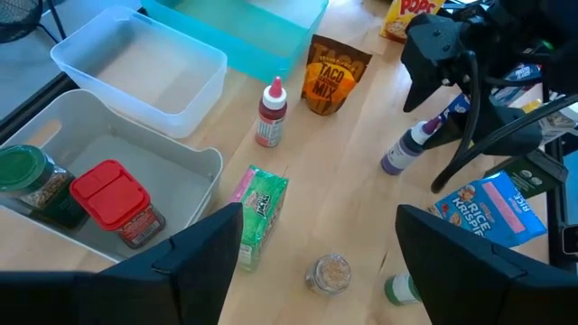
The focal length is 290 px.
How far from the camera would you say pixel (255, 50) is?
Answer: approximately 0.43 meters
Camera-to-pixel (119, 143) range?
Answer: approximately 0.38 meters
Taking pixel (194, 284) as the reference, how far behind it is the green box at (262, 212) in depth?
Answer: approximately 0.18 meters
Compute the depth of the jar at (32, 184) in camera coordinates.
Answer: approximately 0.24 meters
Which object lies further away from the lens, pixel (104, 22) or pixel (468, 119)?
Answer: pixel (104, 22)
